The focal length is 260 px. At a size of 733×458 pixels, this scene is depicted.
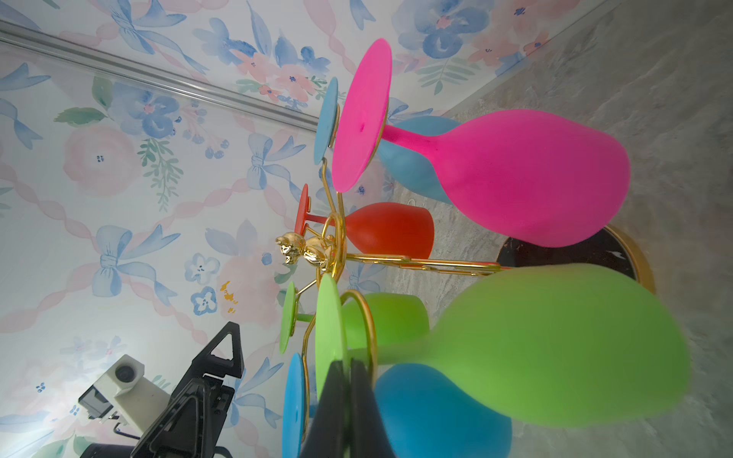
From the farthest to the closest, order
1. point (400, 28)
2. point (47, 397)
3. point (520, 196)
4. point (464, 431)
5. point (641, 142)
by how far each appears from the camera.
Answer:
point (47, 397)
point (400, 28)
point (641, 142)
point (464, 431)
point (520, 196)

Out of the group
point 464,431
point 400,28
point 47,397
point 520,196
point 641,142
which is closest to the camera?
point 520,196

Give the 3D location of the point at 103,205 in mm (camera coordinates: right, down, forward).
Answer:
(-531, -49, 561)

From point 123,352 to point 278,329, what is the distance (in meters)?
0.324

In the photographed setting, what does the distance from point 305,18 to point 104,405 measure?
1.825 feet

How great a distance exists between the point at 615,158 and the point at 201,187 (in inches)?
27.93

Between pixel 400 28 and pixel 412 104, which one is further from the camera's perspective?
pixel 412 104

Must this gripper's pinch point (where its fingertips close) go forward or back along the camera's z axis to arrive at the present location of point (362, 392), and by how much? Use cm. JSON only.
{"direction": "back", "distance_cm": 1.9}

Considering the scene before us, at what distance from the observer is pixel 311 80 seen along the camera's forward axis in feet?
1.862

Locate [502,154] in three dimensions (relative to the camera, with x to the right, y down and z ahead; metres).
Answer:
(0.097, -0.043, 0.159)

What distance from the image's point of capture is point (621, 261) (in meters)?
0.246

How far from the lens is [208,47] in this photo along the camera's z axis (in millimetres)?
515

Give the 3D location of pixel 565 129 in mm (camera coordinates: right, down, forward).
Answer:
(138, -59, 161)

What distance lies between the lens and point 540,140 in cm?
15.8

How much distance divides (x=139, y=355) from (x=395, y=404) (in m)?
0.627

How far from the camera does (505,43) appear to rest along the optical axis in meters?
0.403

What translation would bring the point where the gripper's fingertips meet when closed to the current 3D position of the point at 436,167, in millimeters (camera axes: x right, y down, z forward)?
(64, -91, 83)

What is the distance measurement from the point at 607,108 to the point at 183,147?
0.775 m

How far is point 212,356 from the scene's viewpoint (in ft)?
1.135

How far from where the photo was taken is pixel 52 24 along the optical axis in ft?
1.659

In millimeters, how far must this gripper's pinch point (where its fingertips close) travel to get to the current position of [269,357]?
653

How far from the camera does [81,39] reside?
535mm

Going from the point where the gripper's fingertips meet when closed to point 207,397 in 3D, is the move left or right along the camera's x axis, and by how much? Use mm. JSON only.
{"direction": "left", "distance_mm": 132}

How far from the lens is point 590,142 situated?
0.160 m

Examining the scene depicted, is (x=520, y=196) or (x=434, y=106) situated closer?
(x=520, y=196)

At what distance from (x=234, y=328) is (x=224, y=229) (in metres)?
0.358
